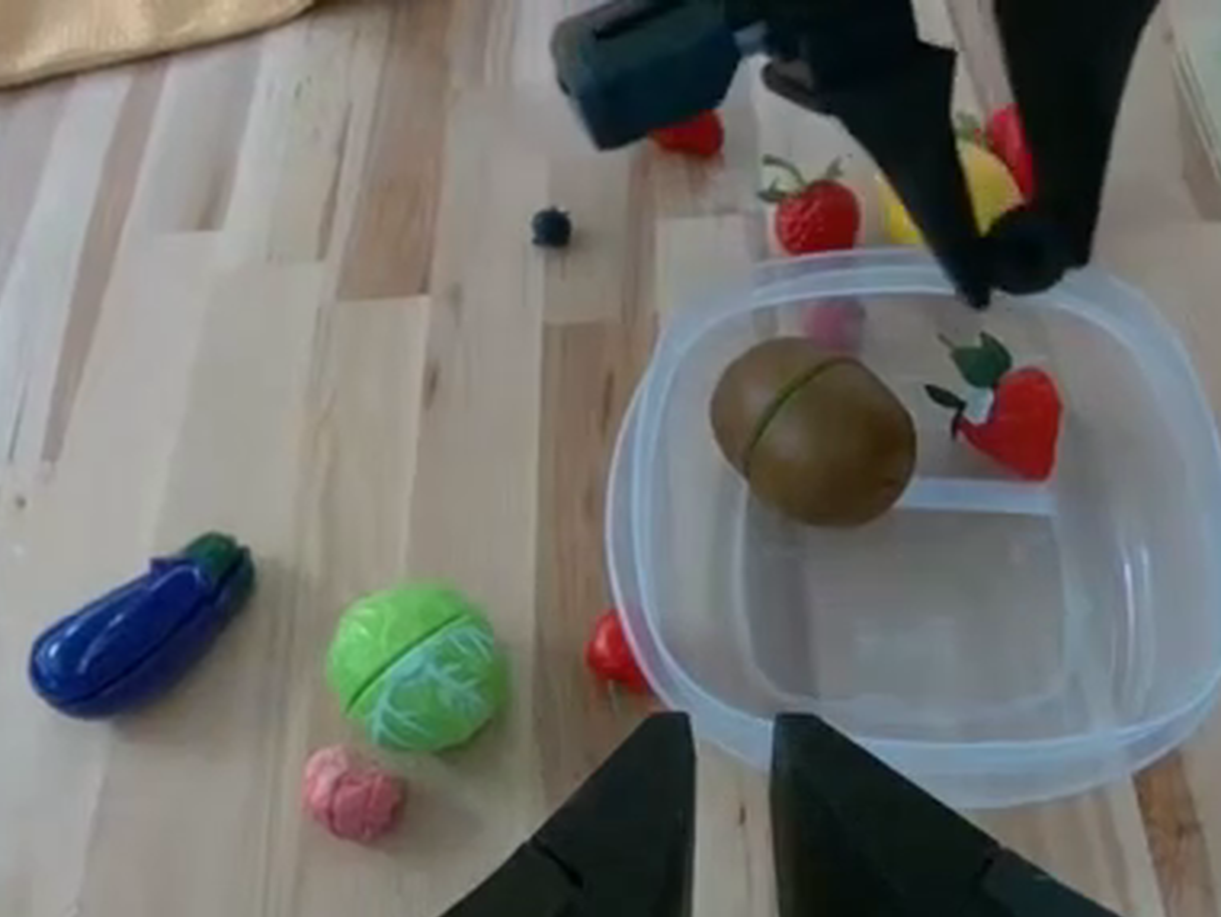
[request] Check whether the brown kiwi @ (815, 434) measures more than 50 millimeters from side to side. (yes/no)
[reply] Yes.
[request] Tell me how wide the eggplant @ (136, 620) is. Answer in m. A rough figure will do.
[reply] Best guess: 0.03 meters.
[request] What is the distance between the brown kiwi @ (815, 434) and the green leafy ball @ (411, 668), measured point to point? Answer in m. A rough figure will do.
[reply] That's roughly 0.14 meters.
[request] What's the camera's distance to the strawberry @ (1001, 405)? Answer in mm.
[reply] I'd say 333 millimeters.
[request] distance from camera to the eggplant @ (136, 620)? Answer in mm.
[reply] 314 millimeters.
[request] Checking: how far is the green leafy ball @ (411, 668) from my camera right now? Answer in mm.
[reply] Roughly 291 millimeters.
